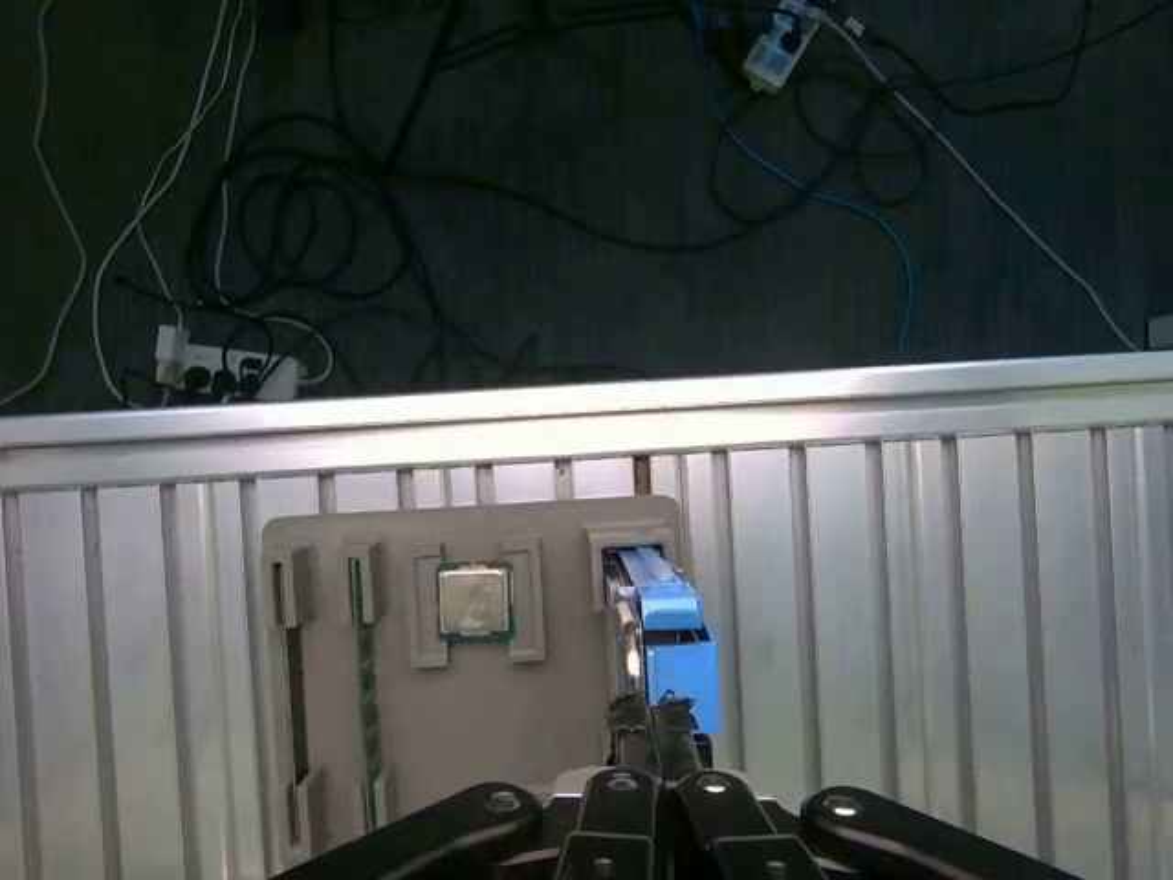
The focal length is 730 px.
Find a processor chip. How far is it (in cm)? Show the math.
Location: (475, 598)
Endpoints: (473, 565), (473, 637)
Apparent size = 637 − 565 = 72 px
Actual size ≈ 3.5 cm
Distance = focal length × actual size ÷ apparent size = 730 × 3.5 ÷ 72 = 35.5 cm
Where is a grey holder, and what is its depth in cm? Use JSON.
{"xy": [530, 732], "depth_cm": 35.9}
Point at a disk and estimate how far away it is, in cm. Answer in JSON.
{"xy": [664, 613], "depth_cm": 20.5}
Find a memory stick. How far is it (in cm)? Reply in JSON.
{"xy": [363, 670], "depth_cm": 33.7}
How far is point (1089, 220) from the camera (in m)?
1.211
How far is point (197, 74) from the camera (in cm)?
117.7
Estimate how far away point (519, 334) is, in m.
1.180
